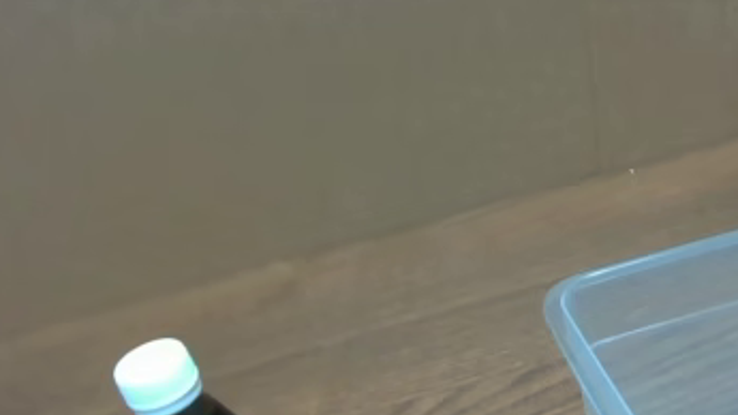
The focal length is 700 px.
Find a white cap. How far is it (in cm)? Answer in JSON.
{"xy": [155, 371], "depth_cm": 27.6}
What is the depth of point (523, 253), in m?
0.525
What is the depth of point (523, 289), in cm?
48.2
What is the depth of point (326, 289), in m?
0.547
